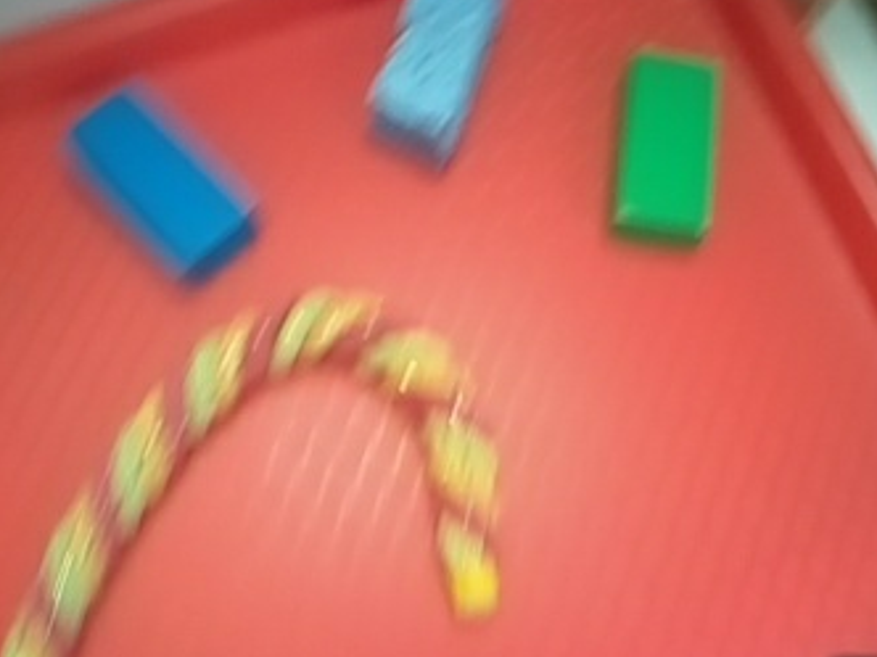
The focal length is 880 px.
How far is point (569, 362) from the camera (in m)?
0.268
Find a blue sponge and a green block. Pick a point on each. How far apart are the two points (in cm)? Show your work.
Blue sponge: at (442, 48), depth ≈ 26.5 cm
Green block: at (669, 143), depth ≈ 27.0 cm
Difference across the image ≈ 7.6 cm
Depth difference = 27.0 − 26.5 = 0.5 cm
Total distance = √(difference across the image² + depth difference²) = √(7.6² + 0.5²) = 7.6 cm
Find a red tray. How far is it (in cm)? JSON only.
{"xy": [770, 452], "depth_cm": 26.7}
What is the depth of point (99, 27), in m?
0.268
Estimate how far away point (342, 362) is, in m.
0.257
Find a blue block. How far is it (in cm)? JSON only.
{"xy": [159, 180], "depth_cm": 25.8}
